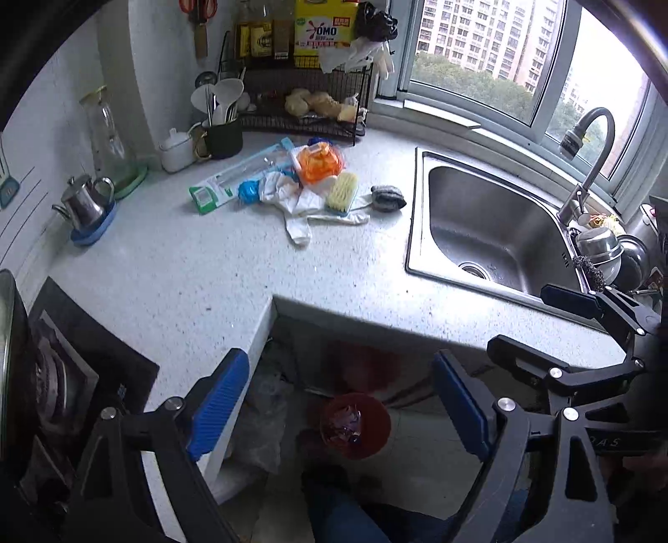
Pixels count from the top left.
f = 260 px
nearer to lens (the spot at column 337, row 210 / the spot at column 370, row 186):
spot at column 337, row 210
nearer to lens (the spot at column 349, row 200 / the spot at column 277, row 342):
spot at column 349, row 200
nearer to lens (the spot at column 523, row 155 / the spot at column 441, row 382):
spot at column 441, row 382
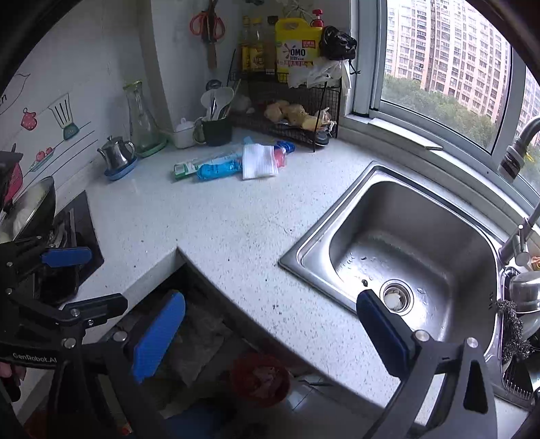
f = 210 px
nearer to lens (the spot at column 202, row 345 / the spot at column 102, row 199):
spot at column 102, row 199
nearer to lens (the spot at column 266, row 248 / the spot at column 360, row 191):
spot at column 266, row 248
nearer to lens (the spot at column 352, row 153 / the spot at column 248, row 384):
spot at column 352, row 153
